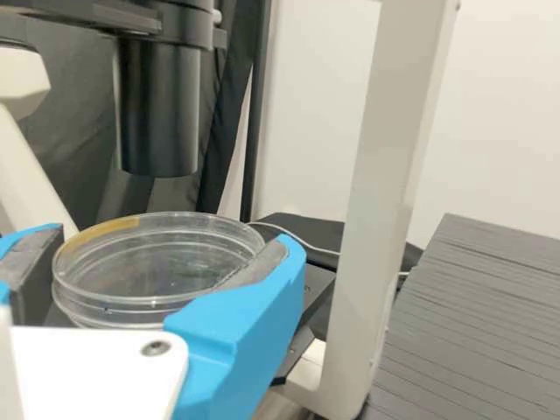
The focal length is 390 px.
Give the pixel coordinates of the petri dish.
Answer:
[157, 262]

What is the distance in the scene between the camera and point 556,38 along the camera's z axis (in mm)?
755

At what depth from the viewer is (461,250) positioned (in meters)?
0.48

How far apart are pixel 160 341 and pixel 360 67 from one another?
96.5cm

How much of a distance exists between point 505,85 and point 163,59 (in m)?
0.82

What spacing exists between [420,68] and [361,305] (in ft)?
0.34

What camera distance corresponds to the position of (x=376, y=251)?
0.17 meters

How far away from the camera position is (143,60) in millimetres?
196

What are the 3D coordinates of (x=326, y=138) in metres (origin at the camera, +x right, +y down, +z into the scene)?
(0.121, -0.182, 1.015)

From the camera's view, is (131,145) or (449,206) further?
(449,206)

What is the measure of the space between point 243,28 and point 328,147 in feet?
1.22

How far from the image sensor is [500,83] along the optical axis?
814 mm

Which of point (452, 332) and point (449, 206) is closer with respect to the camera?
point (452, 332)

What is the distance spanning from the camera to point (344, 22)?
935mm

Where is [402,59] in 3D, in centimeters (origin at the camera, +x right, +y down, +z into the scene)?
(4.5, -5.5, 14.5)

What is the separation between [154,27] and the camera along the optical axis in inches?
7.21

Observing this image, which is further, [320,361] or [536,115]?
[536,115]

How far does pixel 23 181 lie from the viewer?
11.61 inches
